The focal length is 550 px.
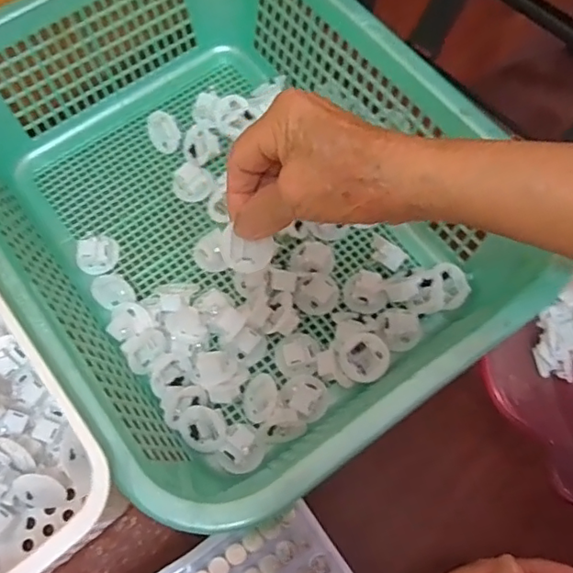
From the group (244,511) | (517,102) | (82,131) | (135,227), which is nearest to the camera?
(244,511)

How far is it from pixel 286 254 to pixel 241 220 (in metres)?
0.103

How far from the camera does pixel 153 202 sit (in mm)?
447

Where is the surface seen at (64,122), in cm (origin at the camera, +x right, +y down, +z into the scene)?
(-18.7, -13.6, 46.9)

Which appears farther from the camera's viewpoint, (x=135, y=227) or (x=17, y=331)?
(x=135, y=227)

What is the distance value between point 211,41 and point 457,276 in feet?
0.984

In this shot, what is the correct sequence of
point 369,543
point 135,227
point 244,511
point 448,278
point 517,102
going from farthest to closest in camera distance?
point 517,102
point 135,227
point 448,278
point 369,543
point 244,511

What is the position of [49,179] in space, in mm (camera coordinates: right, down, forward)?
(-197, -88, 459)

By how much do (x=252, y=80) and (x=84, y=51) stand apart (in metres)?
0.140

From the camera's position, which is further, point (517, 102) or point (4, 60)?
point (517, 102)

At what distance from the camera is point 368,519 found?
35.0 cm

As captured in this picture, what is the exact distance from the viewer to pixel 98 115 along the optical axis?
48.9cm

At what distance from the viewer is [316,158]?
0.885 feet

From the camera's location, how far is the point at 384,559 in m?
0.341

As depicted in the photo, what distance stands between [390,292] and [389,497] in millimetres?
142

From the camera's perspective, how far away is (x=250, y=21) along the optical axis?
0.486 meters

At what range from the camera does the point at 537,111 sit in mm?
988

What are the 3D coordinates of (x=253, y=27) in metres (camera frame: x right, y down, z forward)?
(-0.028, -0.219, 0.488)

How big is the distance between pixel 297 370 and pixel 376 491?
9.7cm

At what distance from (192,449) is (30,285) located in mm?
144

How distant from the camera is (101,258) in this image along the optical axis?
0.415 metres

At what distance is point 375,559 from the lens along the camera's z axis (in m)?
0.340

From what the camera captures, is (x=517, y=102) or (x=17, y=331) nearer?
(x=17, y=331)
